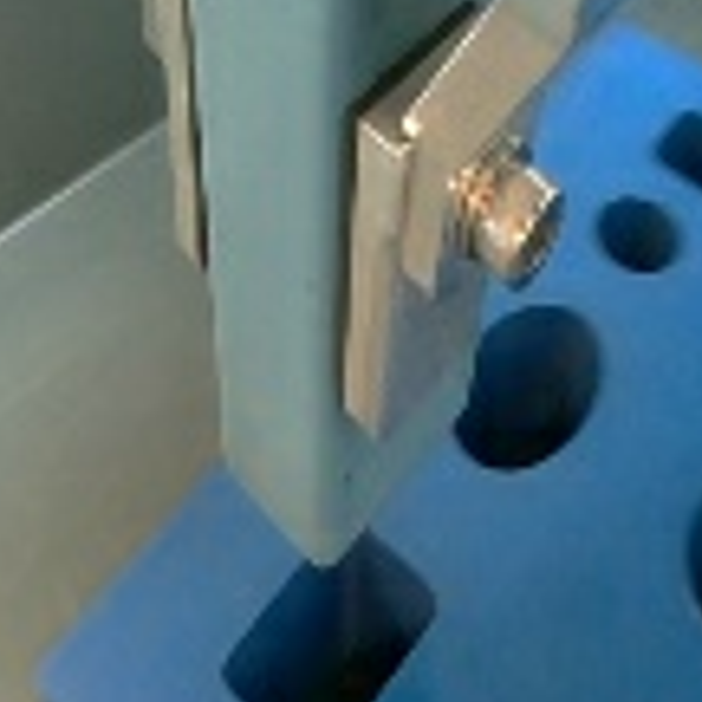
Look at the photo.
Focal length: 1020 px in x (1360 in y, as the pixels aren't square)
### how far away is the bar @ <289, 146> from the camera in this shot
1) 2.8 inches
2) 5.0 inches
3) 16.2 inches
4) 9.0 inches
2) 5.0 inches

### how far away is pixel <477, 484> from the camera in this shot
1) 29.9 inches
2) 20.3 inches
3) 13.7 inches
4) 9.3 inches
4) 9.3 inches

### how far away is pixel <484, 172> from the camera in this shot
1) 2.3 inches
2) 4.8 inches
2) 4.8 inches

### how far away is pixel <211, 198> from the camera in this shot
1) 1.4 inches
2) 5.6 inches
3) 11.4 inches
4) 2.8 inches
2) 5.6 inches

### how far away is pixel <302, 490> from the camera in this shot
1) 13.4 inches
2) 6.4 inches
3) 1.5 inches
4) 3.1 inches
2) 6.4 inches

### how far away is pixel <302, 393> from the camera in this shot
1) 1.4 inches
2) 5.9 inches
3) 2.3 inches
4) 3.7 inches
2) 5.9 inches

